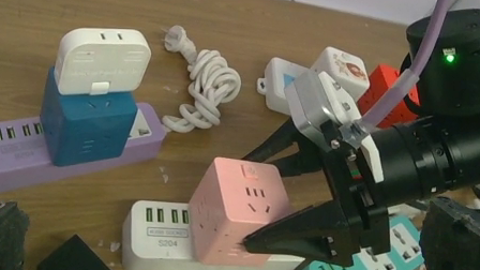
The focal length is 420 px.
If this image loads line by line from the bottom up, which of the adapter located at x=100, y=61 or the white power strip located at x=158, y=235 appears on screen first?
(A) the adapter (B) the white power strip
(B)
Which of the image's two halves, left or right, should you print if you want the adapter out of the print?
(A) right (B) left
(A)
